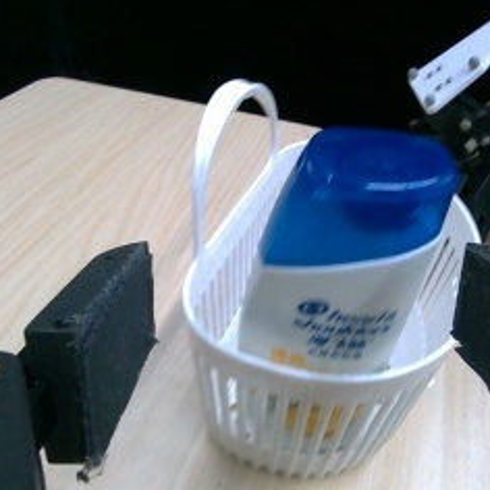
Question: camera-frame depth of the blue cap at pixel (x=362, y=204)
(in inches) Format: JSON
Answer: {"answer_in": 5}

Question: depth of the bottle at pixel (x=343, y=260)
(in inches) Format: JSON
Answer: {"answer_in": 5}

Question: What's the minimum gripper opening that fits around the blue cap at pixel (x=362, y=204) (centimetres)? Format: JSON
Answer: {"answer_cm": 5}

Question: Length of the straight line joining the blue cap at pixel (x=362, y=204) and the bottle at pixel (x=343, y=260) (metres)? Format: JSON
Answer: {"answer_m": 0.02}

